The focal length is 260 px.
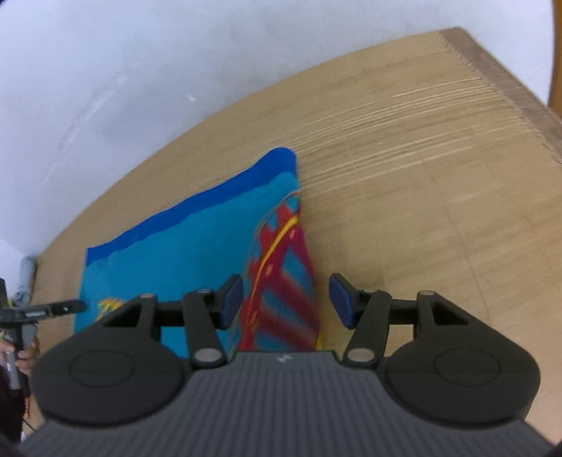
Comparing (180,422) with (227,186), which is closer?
(180,422)

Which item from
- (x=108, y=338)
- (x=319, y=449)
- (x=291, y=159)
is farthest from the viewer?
(x=291, y=159)

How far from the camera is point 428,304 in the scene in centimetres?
8.4

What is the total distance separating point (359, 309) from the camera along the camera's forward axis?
0.321ft

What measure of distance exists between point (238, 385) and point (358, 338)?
0.121 ft

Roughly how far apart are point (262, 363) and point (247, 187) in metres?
0.20

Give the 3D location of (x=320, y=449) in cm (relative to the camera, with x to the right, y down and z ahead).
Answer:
(0.6, 3.9, 3.7)

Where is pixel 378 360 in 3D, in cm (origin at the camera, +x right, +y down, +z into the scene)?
(2.4, 3.1, 6.0)

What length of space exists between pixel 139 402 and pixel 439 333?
82 mm

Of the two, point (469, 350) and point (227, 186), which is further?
point (227, 186)

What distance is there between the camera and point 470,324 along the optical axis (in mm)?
67

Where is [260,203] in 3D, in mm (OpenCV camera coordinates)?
(-22, -33, 218)

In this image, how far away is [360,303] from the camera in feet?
0.33

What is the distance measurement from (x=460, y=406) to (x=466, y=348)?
0.02 metres

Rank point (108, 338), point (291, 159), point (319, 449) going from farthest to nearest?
point (291, 159), point (108, 338), point (319, 449)

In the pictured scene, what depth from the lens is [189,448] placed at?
0.116 ft

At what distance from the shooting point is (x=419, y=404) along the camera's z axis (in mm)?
44

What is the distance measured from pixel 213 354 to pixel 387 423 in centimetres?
4.6

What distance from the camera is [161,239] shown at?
265mm

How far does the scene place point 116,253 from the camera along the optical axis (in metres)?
0.31

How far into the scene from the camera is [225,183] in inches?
9.88

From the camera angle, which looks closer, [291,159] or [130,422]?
[130,422]
